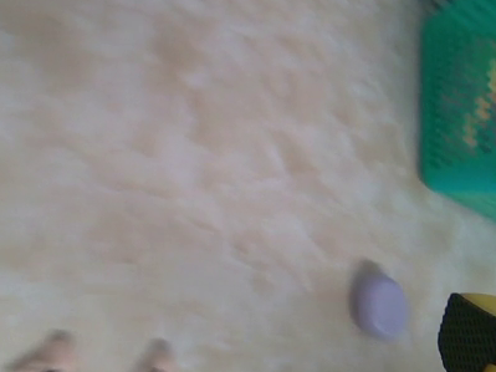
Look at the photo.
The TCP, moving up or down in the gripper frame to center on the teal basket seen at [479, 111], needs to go 9 centimeters down.
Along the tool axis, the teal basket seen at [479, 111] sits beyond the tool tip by 32 centimeters.
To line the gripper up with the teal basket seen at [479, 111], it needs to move 24 centimeters right.
